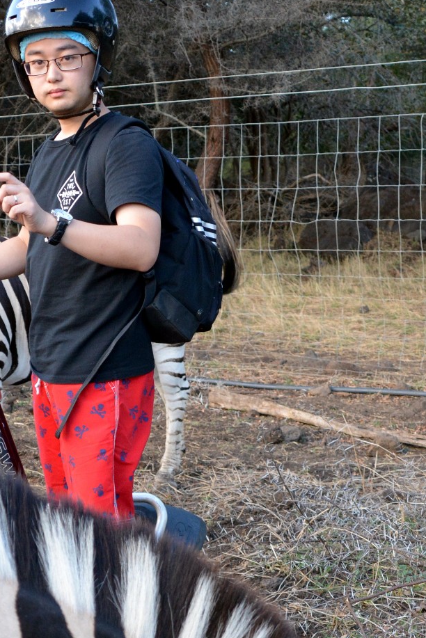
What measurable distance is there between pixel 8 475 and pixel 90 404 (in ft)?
3.42

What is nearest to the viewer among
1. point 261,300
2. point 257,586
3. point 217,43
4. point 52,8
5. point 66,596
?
point 66,596

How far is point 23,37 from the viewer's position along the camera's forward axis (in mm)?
2533

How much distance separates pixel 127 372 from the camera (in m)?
2.64

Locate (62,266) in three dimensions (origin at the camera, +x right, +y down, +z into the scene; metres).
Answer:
(-0.43, -0.15, 2.61)

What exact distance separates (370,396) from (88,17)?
17.4ft

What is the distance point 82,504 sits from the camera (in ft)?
5.30

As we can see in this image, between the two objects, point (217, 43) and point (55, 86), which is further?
point (217, 43)

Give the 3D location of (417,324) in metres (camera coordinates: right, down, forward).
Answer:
(2.06, 0.07, 9.46)

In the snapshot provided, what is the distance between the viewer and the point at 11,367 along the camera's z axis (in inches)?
221

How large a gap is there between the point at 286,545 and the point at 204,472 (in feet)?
5.24

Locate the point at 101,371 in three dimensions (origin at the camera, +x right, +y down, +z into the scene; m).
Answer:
(-0.32, 0.15, 2.61)

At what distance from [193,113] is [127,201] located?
1222 centimetres

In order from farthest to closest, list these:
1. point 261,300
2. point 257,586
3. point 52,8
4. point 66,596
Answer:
point 261,300
point 257,586
point 52,8
point 66,596

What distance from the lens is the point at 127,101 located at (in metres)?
14.4

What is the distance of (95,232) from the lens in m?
2.24

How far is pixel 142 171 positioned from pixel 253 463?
3.41 metres

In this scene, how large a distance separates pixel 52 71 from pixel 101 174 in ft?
0.97

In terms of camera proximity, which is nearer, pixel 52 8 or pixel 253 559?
pixel 52 8

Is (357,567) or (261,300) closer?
(357,567)

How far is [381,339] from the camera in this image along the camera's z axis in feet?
29.8

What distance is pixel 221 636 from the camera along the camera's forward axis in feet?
4.79

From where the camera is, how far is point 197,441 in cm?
629
